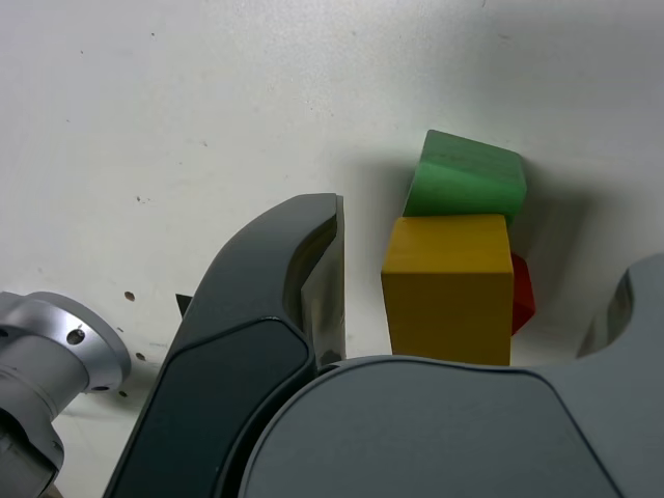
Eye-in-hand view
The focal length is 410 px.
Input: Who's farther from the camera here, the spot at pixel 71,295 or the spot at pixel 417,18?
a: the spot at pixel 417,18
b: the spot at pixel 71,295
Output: b: the spot at pixel 71,295
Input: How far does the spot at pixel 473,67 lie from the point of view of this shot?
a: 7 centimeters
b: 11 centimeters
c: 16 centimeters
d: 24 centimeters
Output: c: 16 centimeters
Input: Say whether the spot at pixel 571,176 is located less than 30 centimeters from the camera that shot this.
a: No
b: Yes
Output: b: Yes
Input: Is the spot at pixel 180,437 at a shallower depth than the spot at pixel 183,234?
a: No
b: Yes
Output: b: Yes
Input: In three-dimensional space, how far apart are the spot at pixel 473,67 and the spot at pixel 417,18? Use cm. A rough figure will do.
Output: 3 centimeters
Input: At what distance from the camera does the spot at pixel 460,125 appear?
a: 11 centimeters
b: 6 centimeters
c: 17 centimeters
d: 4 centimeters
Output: c: 17 centimeters
